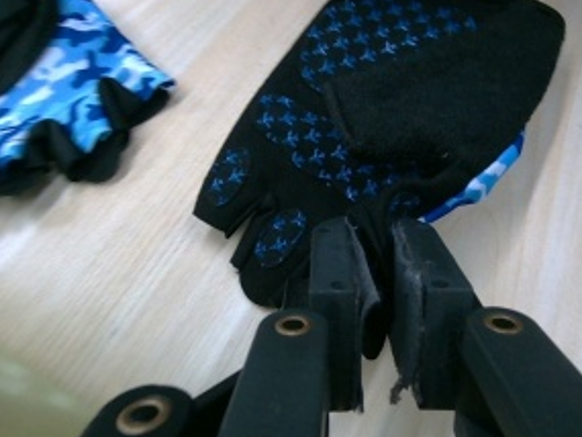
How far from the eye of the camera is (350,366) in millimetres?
73

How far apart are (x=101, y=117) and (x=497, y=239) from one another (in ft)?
0.46

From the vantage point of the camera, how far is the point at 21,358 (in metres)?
0.13

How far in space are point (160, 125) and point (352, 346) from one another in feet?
0.41

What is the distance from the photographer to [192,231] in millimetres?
144

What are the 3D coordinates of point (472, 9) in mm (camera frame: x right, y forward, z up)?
(56, 132, 65)

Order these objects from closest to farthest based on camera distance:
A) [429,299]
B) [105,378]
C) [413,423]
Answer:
1. [429,299]
2. [413,423]
3. [105,378]

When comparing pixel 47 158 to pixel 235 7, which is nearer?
pixel 47 158

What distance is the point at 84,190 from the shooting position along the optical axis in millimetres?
161

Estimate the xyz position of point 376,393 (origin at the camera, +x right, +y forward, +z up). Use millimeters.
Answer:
(21, 105, -42)

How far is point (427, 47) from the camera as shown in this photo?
0.12m

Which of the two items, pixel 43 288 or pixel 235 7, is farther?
pixel 235 7

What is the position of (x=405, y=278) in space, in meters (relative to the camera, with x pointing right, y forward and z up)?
(0.021, 0.080, -0.011)

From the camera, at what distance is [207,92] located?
0.17 metres

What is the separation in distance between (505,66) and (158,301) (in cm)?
12.0

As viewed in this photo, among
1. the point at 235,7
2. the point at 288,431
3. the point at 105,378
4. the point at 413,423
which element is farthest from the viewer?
the point at 235,7

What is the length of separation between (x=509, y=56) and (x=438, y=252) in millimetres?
74

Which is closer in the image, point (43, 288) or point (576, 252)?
point (576, 252)

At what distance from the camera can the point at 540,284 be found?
114mm

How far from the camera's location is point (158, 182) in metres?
0.16

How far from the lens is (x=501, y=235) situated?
123 mm

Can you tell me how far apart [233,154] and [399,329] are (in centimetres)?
6.5

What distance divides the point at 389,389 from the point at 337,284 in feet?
0.15
